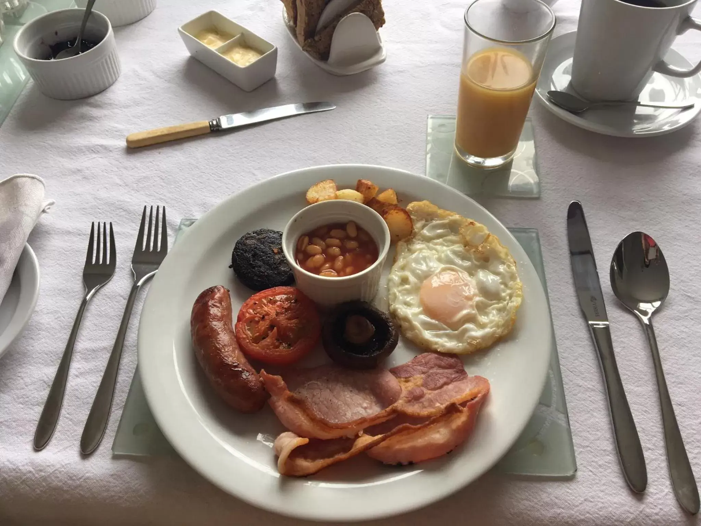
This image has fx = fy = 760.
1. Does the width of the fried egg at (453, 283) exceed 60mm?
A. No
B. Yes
B. Yes
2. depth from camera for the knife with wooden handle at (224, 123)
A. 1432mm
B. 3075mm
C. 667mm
C. 667mm
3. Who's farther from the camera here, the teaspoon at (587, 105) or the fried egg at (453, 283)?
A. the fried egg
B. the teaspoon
B. the teaspoon
